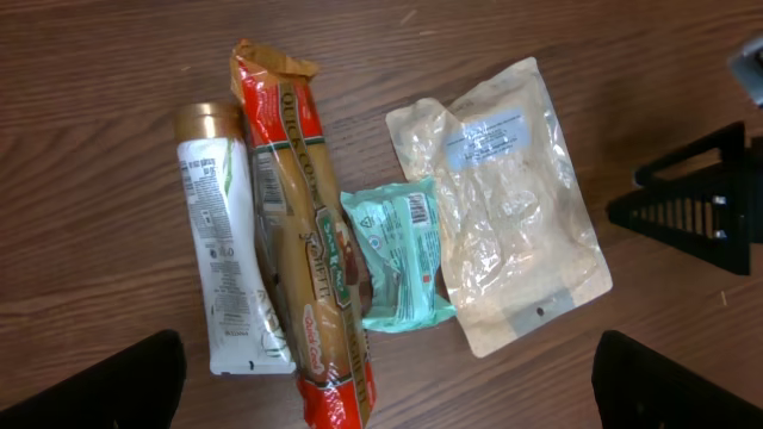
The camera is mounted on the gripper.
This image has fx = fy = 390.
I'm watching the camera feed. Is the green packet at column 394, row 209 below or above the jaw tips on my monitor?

above

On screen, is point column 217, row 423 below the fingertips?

yes

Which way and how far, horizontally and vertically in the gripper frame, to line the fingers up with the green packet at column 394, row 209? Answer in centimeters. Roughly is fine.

right 1, down 6

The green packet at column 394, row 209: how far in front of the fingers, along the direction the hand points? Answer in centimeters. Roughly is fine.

22

